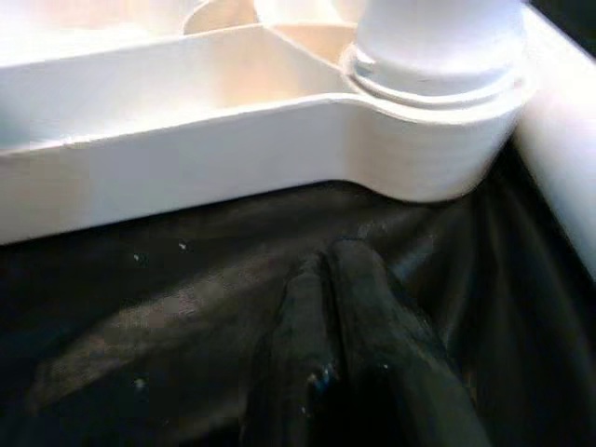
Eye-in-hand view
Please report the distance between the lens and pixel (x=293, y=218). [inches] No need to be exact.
6 in
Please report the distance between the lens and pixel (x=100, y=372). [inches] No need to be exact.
4 in
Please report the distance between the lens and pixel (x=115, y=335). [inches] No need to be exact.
5 in
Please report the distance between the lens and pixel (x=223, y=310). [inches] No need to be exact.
5 in
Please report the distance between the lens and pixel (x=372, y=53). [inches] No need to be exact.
5 in
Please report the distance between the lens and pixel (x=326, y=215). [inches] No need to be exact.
6 in
